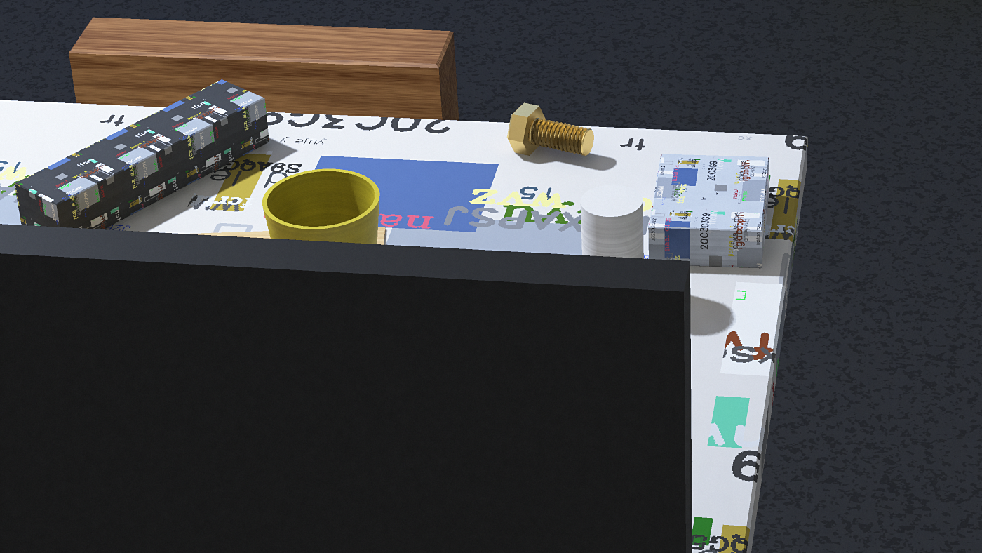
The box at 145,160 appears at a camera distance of 1.73 m.
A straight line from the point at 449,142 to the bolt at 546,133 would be 0.08 m long.
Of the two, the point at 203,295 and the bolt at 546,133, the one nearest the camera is the point at 203,295.
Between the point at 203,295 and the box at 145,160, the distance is 0.84 m.
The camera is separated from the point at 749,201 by 1.67 m.
